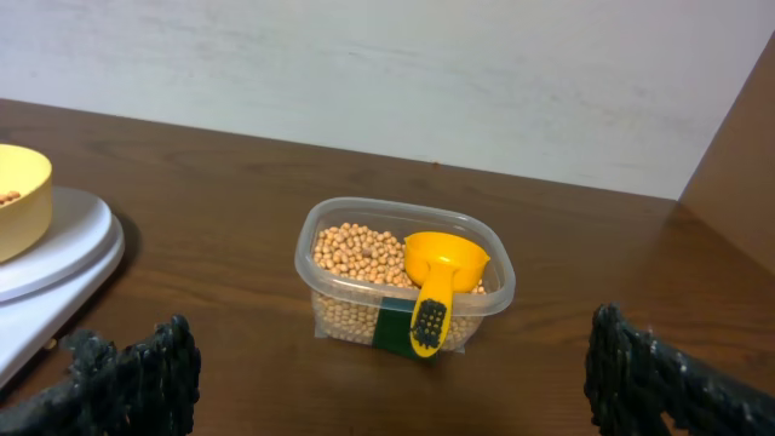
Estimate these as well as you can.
- The gripper needs to line up with the white scale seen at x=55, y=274; what side-to-side move does that take? Report lengths in centimeters.
- 22 cm left
- How far is the yellow scoop seen at x=445, y=260 from the end effector fingertips? Report lengths in centimeters.
- ~21 cm
- The distance from the gripper fingertips to the yellow bowl seen at x=26, y=165 is what? Report lengths in centimeters.
- ~35 cm
- How far does the hand have to reach forward to get level with the white scale? Report lengths in centimeters.
- ~15 cm
